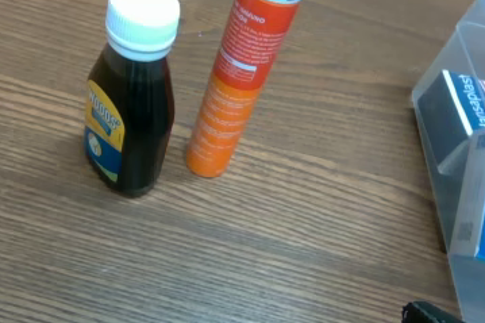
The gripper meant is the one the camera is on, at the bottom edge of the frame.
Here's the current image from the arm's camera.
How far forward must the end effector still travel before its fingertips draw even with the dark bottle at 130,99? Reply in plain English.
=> For the fingertips to be even with the dark bottle at 130,99, the arm must advance 4.7 inches.
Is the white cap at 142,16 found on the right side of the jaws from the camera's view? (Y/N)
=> N.
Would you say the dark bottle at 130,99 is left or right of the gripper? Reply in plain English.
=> The dark bottle at 130,99 lies to the gripper's left.
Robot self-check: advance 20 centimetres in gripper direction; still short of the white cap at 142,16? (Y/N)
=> N.
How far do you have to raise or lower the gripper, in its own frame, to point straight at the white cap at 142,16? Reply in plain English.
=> The up/down offset of the white cap at 142,16 from the tool axis, in the gripper's frame, is 1.9 inches up.
